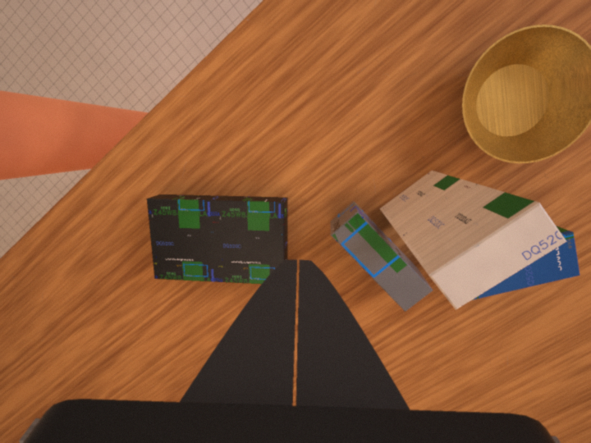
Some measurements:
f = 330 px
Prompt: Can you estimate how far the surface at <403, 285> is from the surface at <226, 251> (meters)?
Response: 0.145

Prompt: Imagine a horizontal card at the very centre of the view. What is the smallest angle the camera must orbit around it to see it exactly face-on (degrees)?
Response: 15

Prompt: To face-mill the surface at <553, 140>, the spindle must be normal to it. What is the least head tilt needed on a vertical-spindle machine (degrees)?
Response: 54

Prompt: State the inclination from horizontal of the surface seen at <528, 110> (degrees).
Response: 0

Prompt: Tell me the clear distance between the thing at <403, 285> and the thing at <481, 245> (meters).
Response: 0.010

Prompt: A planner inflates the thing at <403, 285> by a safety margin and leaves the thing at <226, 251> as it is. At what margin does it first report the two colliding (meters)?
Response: 0.037

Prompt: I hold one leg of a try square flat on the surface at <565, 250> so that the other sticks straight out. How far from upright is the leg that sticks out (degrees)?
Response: 0

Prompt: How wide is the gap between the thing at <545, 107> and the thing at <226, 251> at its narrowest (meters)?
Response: 0.144

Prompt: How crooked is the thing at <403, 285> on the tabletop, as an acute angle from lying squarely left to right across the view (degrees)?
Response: 46

